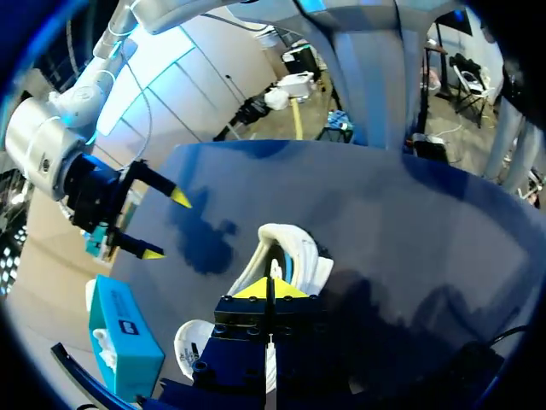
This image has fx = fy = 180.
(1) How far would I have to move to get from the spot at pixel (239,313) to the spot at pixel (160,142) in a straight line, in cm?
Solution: 213.9
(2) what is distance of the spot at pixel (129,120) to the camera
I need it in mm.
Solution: 1279
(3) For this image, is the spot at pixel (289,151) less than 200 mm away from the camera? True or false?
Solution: false
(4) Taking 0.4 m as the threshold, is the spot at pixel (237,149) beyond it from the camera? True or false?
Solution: true
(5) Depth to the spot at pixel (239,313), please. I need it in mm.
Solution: 71
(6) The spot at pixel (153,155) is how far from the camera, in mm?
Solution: 1641
